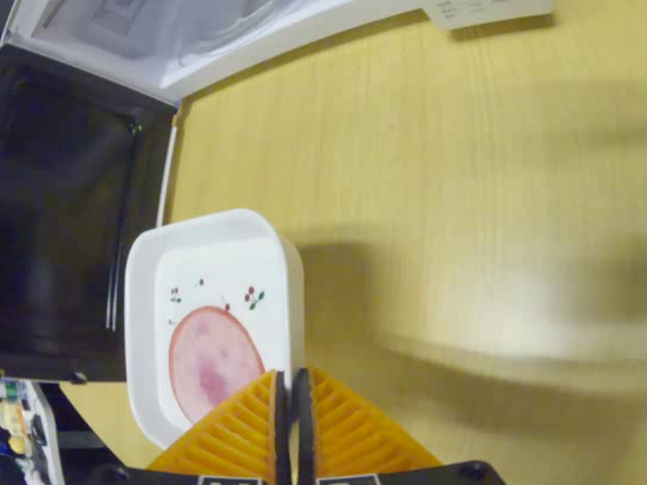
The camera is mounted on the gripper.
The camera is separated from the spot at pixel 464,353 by 186 millimetres.
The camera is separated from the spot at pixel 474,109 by 201 millimetres.
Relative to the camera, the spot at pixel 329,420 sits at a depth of 105 millimetres.
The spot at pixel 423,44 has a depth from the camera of 226 millimetres.
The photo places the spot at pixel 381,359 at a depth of 212 millimetres.
